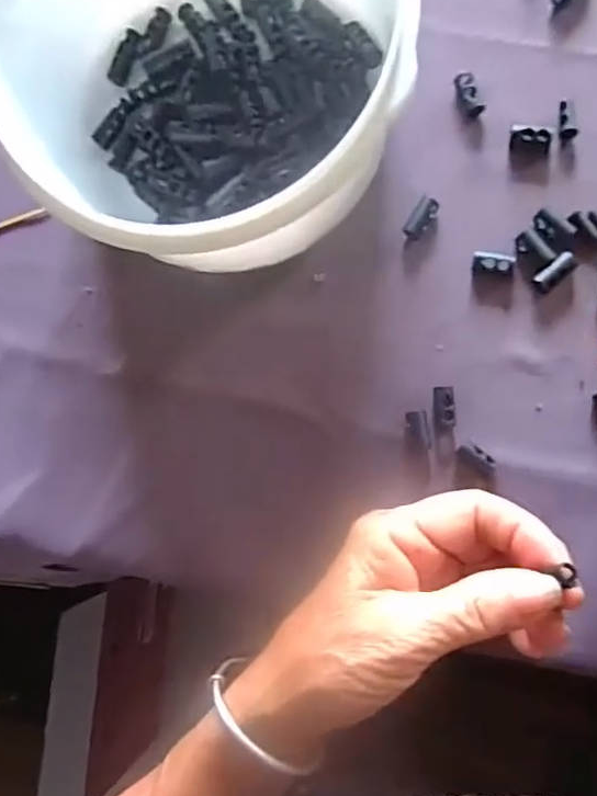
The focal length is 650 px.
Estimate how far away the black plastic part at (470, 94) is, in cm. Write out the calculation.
Edge pixels: (459, 73), (475, 120)
Actual size ≈ 2.2 cm
Size in the image = √((475 - 459)² + (120 - 73)²) = 50 px
Depth = focal length · actual size / size in the image = 650 · 2.2 / 50 = 28.6 cm
